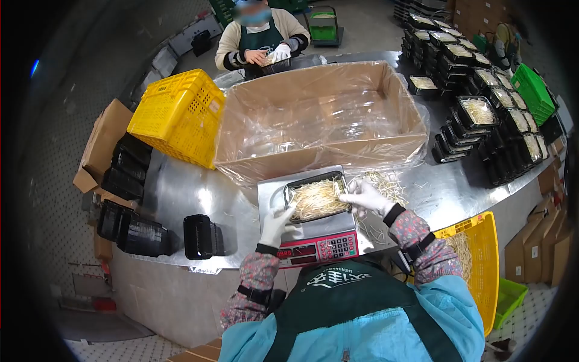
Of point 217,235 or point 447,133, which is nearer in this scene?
point 447,133

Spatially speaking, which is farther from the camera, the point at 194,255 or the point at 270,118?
the point at 270,118

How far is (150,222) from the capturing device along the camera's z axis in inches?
26.13

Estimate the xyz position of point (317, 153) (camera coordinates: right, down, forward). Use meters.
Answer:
(0.063, -0.076, 0.555)

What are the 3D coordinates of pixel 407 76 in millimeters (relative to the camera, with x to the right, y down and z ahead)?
(646, -602, 821)

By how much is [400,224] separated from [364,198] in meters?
0.118

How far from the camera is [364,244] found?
589 mm

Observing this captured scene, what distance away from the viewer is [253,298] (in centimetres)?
36.3

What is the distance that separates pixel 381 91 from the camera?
0.777 m

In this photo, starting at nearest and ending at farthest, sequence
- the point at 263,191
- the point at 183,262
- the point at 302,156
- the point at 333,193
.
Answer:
1. the point at 333,193
2. the point at 302,156
3. the point at 263,191
4. the point at 183,262

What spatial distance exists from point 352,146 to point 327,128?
259mm

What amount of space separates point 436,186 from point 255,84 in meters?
0.904

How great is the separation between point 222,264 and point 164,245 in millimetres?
682

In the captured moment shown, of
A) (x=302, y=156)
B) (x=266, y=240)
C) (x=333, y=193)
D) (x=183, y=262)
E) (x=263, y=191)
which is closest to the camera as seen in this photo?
(x=266, y=240)

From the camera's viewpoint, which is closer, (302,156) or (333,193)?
(333,193)

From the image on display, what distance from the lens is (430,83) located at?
0.697 metres

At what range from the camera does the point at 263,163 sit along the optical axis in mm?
597

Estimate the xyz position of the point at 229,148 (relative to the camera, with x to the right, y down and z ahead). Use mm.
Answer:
(-268, -123, 705)

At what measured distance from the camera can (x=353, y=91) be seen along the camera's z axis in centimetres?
81.4

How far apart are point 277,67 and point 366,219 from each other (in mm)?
842

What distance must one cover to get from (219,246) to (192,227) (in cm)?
14.5

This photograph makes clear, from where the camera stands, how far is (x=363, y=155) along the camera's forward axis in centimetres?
58.2

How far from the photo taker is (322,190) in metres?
0.514
